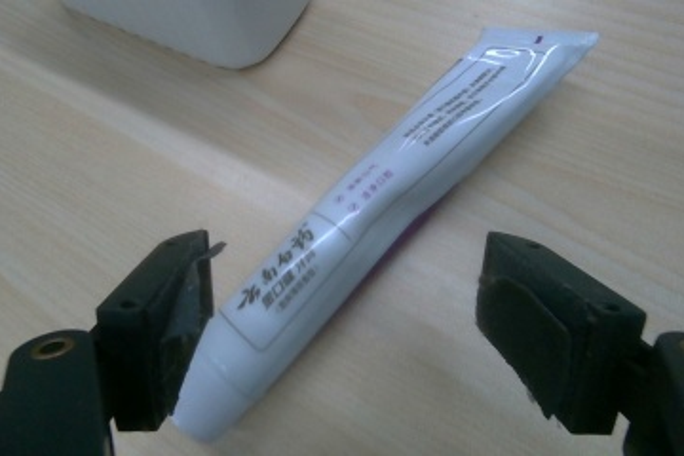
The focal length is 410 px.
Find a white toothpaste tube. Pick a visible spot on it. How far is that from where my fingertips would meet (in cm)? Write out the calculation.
Where the fingertips would meet: at (339, 251), depth ≈ 11.2 cm
White toothpaste tube: at (261, 327), depth ≈ 12.8 cm
Ahead = object depth − fingertip depth = 12.8 − 11.2 = 1.6 cm
Right of the fingertips ≈ -2.3 cm
Down from the fingertips ≈ 2.4 cm
Distance = √(ahead² + right² + down²) = √(1.6² + (-2.3)² + 2.4²) = 3.7 cm
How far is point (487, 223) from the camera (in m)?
0.156
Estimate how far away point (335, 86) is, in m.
0.188
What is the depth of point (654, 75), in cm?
16.5
